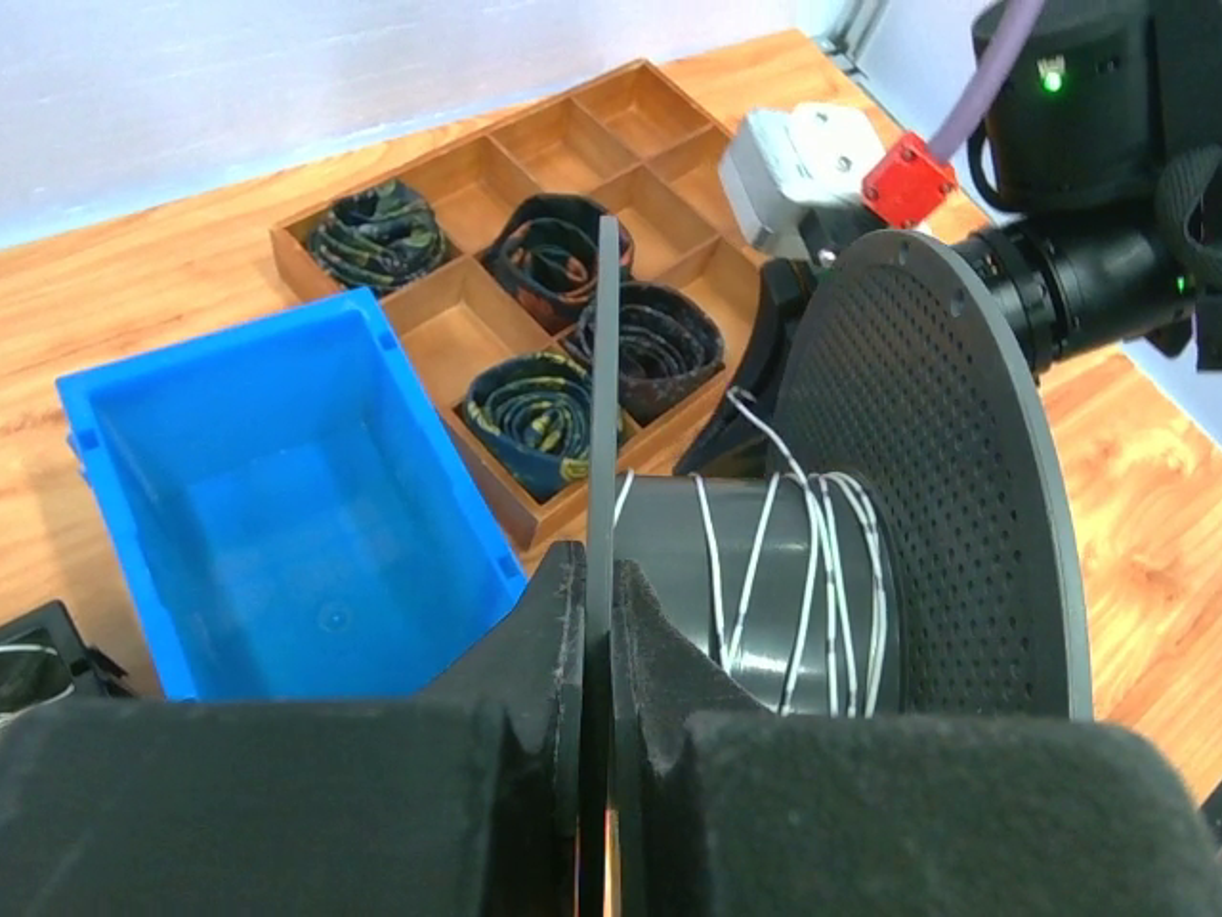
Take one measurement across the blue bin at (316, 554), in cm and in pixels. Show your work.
Real size ~ 14.8 cm
Edges: (125, 576), (454, 454)
Size in the image = sqrt((454 - 125)**2 + (576 - 454)**2) = 351 px
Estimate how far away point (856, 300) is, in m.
0.184
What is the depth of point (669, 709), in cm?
8.0
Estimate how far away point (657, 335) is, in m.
0.550
